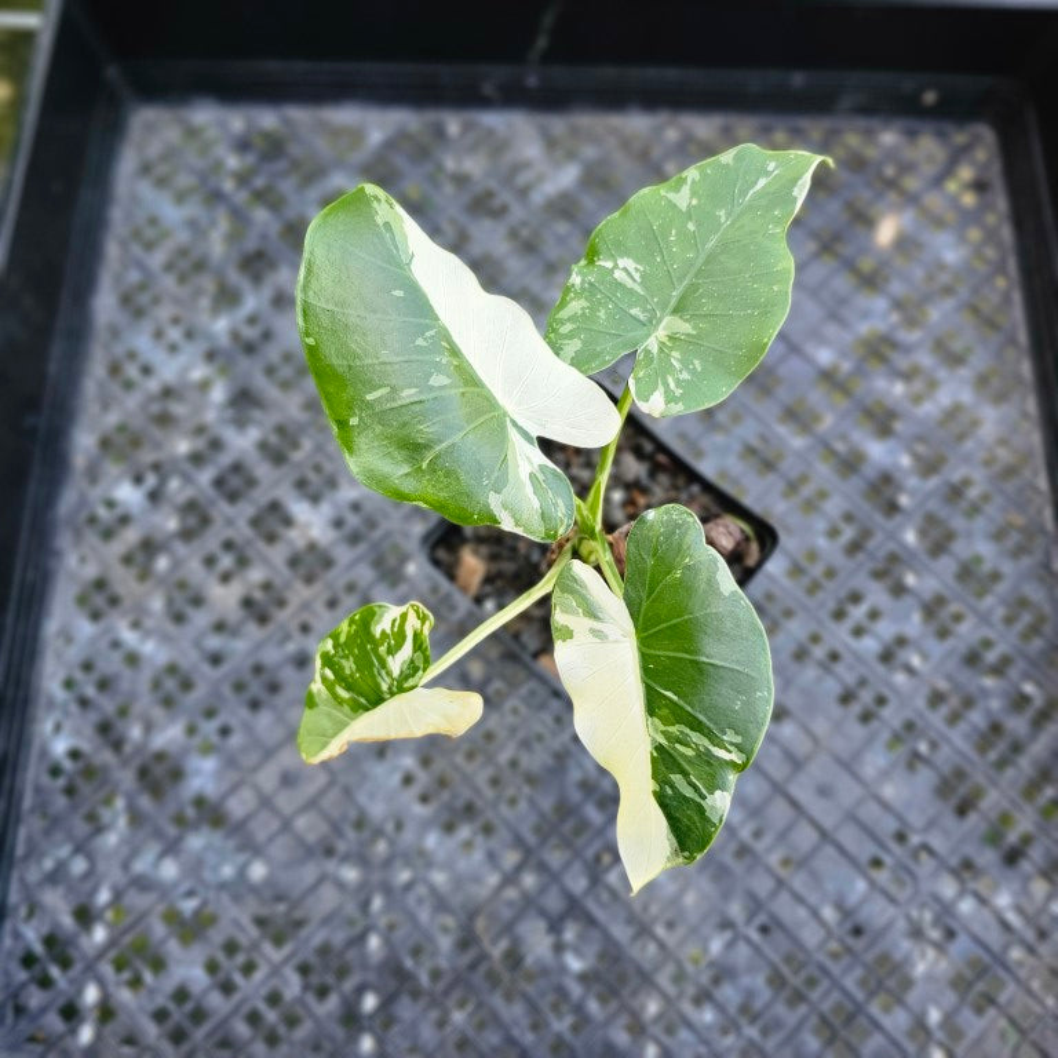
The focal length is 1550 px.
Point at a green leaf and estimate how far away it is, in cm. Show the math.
Pixel: (664, 686)
Edge pixels: (653, 513), (675, 865)
Span in the image = sqrt((675 - 653)**2 + (865 - 513)**2) = 353 px
True span ~ 11.6 cm
Distance from the camera = focal length * true span / span in the image = 1550 * 11.6 / 353 = 50.9 cm
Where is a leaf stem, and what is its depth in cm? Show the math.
Pixel: (499, 617)
Edge pixels: (419, 685), (572, 554)
Span in the image = sqrt((572 - 419)**2 + (685 - 554)**2) = 201 px
True span ~ 7.1 cm
Distance from the camera = focal length * true span / span in the image = 1550 * 7.1 / 201 = 54.8 cm
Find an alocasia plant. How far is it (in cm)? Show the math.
Pixel: (485, 464)
Edge pixels: (590, 239), (634, 889)
Span in the image = sqrt((634 - 590)**2 + (889 - 239)**2) = 651 px
True span ~ 21.6 cm
Distance from the camera = focal length * true span / span in the image = 1550 * 21.6 / 651 = 51.4 cm
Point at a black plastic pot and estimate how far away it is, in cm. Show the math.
Pixel: (638, 495)
Edge pixels: (445, 575), (723, 489)
Span in the image = sqrt((723 - 445)**2 + (575 - 489)**2) = 291 px
True span ~ 12.2 cm
Distance from the camera = focal length * true span / span in the image = 1550 * 12.2 / 291 = 65.0 cm
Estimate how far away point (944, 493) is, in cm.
71.7
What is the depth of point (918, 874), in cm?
66.8
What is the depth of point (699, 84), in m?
0.771
